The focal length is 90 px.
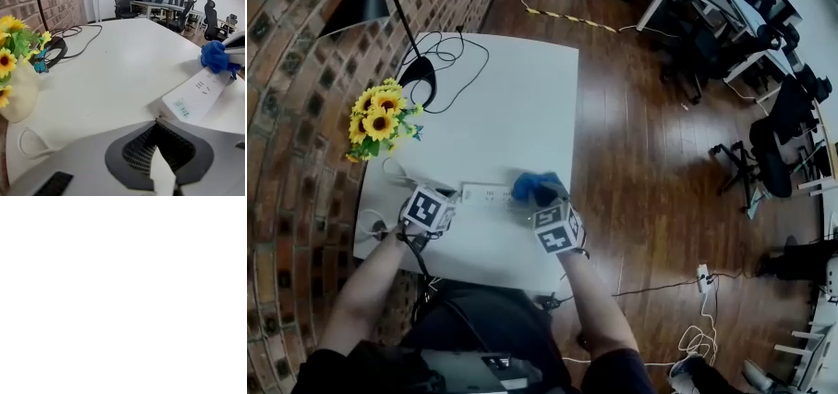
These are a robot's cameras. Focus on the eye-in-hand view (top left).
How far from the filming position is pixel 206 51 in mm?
115

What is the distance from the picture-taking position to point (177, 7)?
1304 mm

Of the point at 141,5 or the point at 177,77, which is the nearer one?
the point at 177,77

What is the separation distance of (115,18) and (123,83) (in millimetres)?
3647

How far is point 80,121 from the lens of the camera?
0.14 m

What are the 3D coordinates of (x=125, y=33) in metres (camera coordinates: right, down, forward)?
(-0.005, -0.240, 0.295)

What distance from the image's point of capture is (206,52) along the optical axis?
113mm

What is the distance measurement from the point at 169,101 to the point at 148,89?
5.6 cm

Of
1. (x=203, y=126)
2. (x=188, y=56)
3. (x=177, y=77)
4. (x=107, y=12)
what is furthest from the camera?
(x=107, y=12)

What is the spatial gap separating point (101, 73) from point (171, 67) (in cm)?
15.5

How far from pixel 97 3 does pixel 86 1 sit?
36.2 cm

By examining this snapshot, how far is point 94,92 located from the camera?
16.6 centimetres

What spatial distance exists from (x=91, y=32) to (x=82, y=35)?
43 millimetres

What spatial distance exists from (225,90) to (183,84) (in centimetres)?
13.0

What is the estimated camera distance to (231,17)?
0.74 meters

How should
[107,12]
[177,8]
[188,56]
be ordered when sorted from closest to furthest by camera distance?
1. [188,56]
2. [177,8]
3. [107,12]

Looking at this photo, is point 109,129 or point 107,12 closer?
point 109,129

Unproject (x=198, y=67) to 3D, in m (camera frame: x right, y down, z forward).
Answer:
(0.185, -0.071, 0.163)

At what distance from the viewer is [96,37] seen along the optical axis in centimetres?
29.7

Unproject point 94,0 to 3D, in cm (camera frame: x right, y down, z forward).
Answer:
(-117.4, -282.5, 191.7)

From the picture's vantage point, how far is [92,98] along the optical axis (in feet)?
0.52

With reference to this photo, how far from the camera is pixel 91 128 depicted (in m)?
0.14

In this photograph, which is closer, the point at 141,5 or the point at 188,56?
the point at 188,56
